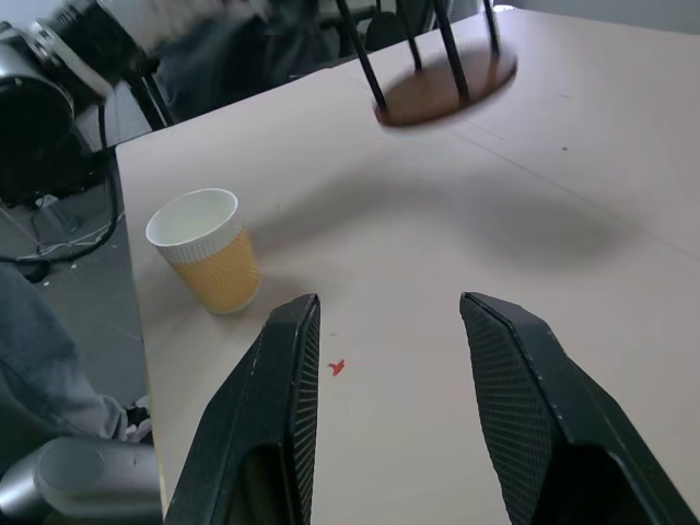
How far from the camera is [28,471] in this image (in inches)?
15.29

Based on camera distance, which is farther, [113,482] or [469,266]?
[113,482]

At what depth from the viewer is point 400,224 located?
1.311 feet

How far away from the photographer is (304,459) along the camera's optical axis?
6.8 centimetres

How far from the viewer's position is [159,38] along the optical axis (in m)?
0.331

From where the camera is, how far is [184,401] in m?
0.304

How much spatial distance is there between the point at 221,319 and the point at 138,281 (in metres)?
0.116

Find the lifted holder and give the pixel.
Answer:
[450, 78]

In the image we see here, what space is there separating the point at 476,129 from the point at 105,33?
1.253ft

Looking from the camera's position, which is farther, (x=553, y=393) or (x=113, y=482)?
(x=113, y=482)

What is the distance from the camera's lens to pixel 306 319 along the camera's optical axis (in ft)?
0.271

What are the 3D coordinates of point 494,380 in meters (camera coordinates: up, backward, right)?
(-0.022, -0.081, 0.028)

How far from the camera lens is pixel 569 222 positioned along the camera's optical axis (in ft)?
1.181

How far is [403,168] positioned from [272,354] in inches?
16.64

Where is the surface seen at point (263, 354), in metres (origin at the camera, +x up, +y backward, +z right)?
(-0.015, -0.072, -0.014)

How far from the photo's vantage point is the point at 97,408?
1.028 metres

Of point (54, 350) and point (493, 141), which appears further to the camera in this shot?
point (54, 350)

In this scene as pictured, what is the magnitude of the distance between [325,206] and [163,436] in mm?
256
